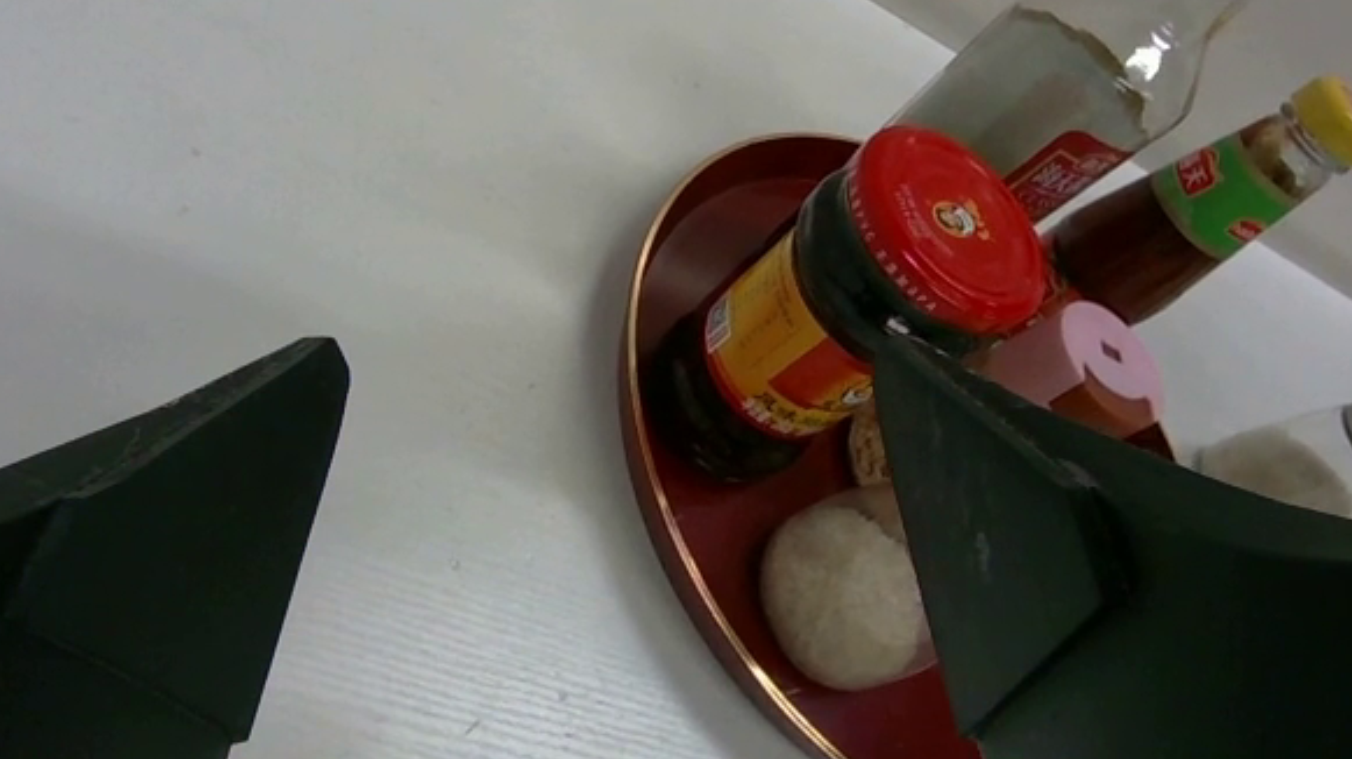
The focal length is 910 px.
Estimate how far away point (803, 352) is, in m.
0.273
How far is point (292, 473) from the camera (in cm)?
12.9
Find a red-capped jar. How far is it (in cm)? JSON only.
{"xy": [943, 233], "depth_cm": 24.7}
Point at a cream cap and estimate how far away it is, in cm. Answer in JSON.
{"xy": [841, 592], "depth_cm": 30.0}
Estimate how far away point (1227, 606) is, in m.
0.062
